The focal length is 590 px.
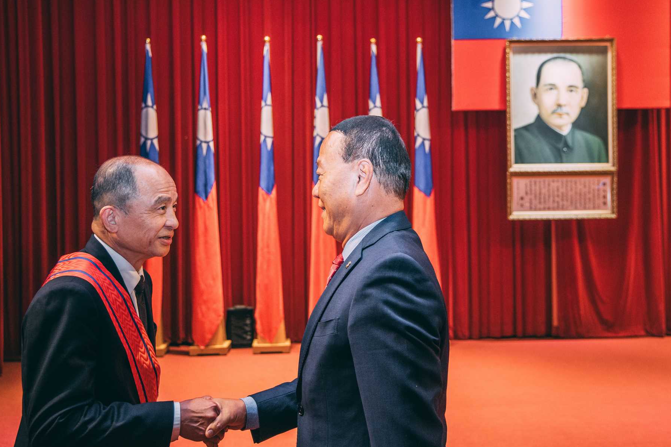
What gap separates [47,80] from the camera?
5823mm

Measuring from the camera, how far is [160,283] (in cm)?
543

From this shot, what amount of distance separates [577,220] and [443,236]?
1409mm

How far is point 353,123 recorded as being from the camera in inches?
57.2

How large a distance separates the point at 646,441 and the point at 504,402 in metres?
0.91

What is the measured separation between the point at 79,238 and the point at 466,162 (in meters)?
3.95

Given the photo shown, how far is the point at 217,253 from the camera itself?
18.1 feet

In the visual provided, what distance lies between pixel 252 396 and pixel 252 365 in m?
3.27

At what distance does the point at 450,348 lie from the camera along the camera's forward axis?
18.9 feet

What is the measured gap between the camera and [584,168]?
566 centimetres

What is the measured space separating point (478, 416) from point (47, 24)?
17.3 feet

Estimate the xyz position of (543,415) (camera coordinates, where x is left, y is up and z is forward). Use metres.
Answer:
(-1.31, -1.21, 3.71)

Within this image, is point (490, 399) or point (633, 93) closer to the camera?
point (490, 399)

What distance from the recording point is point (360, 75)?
6.04 meters

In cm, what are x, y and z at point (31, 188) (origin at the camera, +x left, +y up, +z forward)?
(287, 33, 565)

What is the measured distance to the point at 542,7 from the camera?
18.2 ft

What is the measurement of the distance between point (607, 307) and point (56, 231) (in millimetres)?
5591

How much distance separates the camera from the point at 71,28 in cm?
585

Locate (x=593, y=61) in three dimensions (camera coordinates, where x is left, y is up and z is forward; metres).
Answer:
(-2.43, 1.53, 5.58)

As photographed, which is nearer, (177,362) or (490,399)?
(490,399)

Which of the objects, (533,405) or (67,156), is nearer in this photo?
(533,405)
